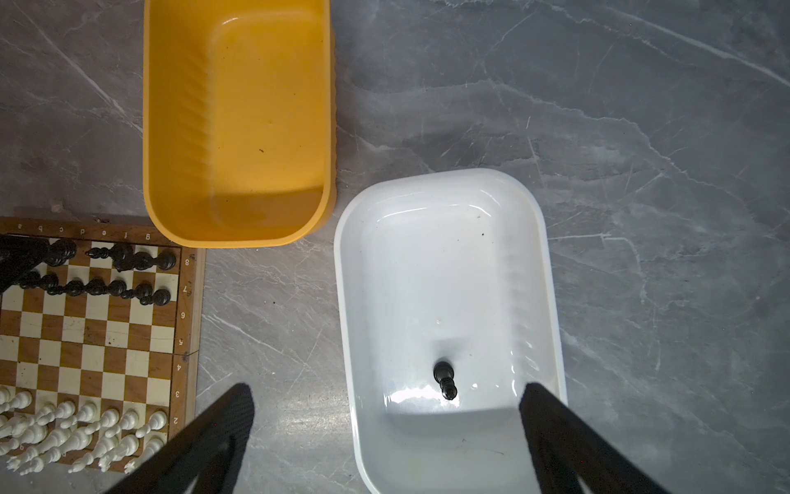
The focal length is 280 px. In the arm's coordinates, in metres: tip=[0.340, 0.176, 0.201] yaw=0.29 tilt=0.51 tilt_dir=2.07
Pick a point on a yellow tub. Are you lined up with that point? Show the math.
Yellow tub: pixel (240, 60)
Going straight down, the gripper lands at: (403, 298)
Error right in the image ≈ -0.175 m
Error up in the image ≈ 0.237 m
Image right, in the arm's axes = (cos(yaw), sin(yaw)) = (cos(0.29), sin(0.29)) = (0.958, 0.286)
Image up, in the arm's axes = (-sin(yaw), cos(yaw)) = (-0.286, 0.958)
Move = error right * image right + error up * image up = -0.175 * (0.958, 0.286) + 0.237 * (-0.286, 0.958) = (-0.235, 0.177) m
Goal = tip + move = (0.340, 0.176) + (-0.235, 0.177) = (0.105, 0.353) m
Length of the move = sqrt((-0.235)^2 + 0.177^2) = 0.294 m
Lined up (within 0.02 m)? 0.294 >= 0.02, so no
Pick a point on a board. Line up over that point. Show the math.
Board: pixel (108, 350)
Going straight down, the gripper lands at: (403, 298)
Error right in the image ≈ -0.308 m
Error up in the image ≈ -0.053 m
Image right, in the arm's axes = (cos(yaw), sin(yaw)) = (cos(0.29), sin(0.29)) = (0.958, 0.286)
Image up, in the arm's axes = (-sin(yaw), cos(yaw)) = (-0.286, 0.958)
Move = error right * image right + error up * image up = -0.308 * (0.958, 0.286) + (-0.053) * (-0.286, 0.958) = (-0.280, -0.139) m
Goal = tip + move = (0.340, 0.176) + (-0.280, -0.139) = (0.060, 0.037) m
Length of the move = sqrt((-0.280)^2 + (-0.139)^2) = 0.313 m
Lined up to begin with (within 0.02 m)? 0.313 >= 0.02, so no
